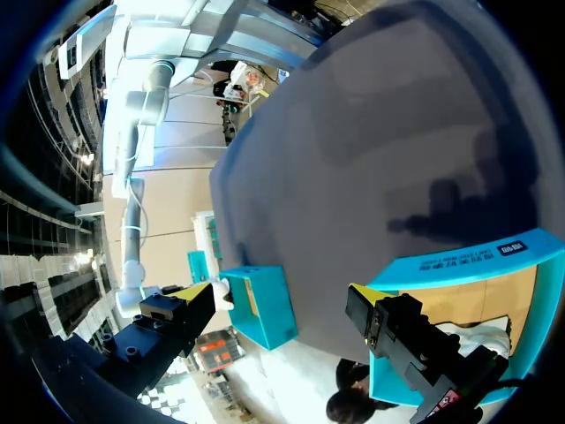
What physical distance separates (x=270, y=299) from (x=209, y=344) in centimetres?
411.8

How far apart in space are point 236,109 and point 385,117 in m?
2.67

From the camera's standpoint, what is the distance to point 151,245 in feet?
6.18

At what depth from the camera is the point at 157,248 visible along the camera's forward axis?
193.5cm

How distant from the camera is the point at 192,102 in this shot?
2360 mm

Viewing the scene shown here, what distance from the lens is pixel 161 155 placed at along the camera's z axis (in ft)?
6.38

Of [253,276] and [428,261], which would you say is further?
[253,276]

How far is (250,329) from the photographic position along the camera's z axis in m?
0.75

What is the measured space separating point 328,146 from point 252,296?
79.2 centimetres

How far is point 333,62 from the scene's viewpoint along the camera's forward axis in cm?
37.9

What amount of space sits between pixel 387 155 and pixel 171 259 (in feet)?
8.04

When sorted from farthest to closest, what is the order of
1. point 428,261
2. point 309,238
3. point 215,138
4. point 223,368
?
point 223,368 → point 215,138 → point 309,238 → point 428,261

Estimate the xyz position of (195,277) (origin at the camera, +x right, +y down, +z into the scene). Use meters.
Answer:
(-0.889, 0.640, 1.725)

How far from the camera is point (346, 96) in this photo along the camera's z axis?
38.0 centimetres

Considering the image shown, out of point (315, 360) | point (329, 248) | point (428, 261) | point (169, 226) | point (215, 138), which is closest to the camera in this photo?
point (428, 261)

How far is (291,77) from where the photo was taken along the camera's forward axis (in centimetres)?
51.4

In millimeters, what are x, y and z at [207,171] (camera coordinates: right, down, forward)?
(-1013, -615, 2399)

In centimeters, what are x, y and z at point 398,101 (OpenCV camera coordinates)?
(24.9, -24.4, 28.1)

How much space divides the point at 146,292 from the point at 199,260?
4.460 ft

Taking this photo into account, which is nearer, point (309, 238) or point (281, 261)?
point (309, 238)

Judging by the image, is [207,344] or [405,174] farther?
[207,344]

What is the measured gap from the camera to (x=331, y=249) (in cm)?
48.4

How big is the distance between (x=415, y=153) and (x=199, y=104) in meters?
3.19
